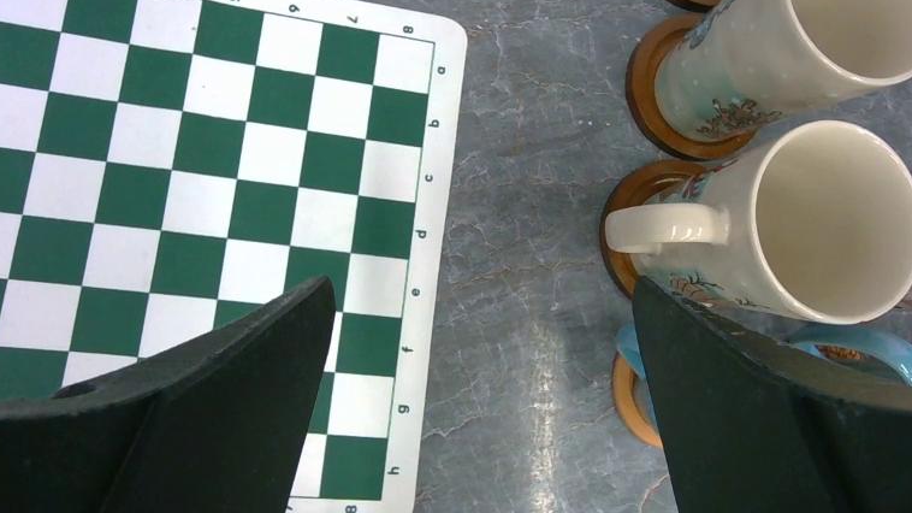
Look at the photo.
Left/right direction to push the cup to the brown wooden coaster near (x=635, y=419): left.
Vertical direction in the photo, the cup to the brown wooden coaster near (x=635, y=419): down.
